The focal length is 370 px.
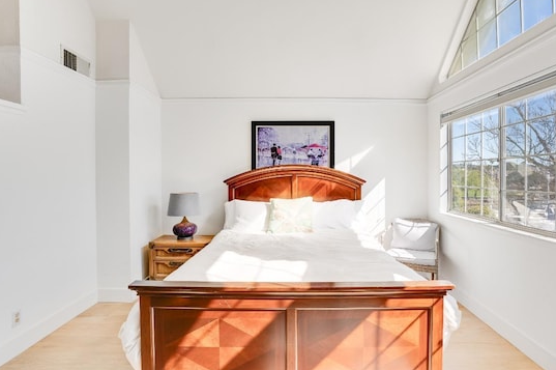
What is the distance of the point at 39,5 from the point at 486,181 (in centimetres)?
417

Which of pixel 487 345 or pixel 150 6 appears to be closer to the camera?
pixel 487 345

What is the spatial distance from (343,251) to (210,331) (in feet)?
4.34

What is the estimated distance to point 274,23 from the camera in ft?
12.2

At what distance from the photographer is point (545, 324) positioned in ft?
8.01

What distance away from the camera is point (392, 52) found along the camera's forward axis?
393 centimetres

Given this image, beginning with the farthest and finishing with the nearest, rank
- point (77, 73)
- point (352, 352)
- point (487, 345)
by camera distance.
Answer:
point (77, 73), point (487, 345), point (352, 352)

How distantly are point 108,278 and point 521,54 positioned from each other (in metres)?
4.21

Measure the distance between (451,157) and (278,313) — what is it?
2.97 metres

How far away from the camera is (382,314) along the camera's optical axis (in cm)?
200

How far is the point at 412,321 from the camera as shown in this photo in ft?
6.56

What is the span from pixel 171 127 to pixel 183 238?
4.60ft

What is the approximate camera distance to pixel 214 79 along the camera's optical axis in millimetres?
4308

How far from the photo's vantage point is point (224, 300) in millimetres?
2031

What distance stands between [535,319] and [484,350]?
0.43 metres

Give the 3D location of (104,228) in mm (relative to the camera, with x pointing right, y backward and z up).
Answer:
(-1767, -3825, -441)

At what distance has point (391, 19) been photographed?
361cm

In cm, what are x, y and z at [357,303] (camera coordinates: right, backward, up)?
(44, -200, -64)

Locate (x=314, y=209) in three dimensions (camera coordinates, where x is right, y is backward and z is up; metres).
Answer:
(0.41, -4.07, -0.27)

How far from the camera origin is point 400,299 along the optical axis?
1990mm

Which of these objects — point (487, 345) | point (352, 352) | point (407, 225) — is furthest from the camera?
point (407, 225)

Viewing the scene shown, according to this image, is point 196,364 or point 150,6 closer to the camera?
point 196,364
